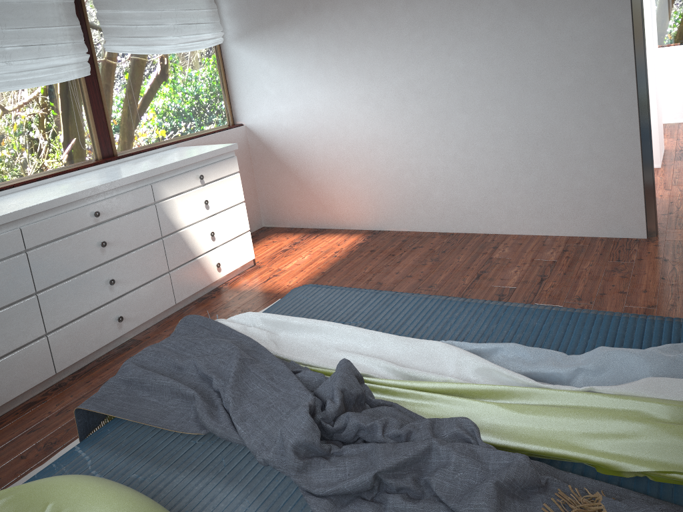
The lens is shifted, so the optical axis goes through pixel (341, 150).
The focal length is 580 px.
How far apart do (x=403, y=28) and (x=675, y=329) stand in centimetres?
264

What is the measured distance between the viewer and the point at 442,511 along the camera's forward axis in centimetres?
121

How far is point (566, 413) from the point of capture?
148 centimetres

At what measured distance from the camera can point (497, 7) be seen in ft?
12.1

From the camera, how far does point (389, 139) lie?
428 centimetres

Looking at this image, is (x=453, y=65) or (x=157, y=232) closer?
(x=157, y=232)

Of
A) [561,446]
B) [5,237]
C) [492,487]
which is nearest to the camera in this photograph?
[492,487]

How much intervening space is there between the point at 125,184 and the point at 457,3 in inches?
92.4

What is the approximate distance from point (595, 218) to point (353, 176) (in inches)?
68.6

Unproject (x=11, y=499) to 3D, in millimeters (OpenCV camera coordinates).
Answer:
(-726, 766, 1279)

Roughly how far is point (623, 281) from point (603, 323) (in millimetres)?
1120

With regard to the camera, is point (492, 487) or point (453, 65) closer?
point (492, 487)

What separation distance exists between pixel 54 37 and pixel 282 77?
5.54 ft

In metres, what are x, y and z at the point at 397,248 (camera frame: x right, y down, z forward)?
(0.39, 0.68, 4.03)

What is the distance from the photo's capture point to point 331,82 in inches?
175

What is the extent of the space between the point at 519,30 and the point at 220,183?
7.05 feet

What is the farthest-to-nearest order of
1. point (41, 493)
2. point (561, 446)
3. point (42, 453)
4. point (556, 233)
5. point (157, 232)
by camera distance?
point (556, 233) → point (157, 232) → point (42, 453) → point (561, 446) → point (41, 493)

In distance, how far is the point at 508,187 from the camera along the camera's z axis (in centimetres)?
390

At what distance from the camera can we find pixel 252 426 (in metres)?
1.53

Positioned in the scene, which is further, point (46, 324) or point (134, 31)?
point (134, 31)

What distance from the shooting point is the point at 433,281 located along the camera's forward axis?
3375mm

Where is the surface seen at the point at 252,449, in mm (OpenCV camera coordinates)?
(-222, 745, 1452)

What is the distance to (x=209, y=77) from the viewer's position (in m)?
4.80
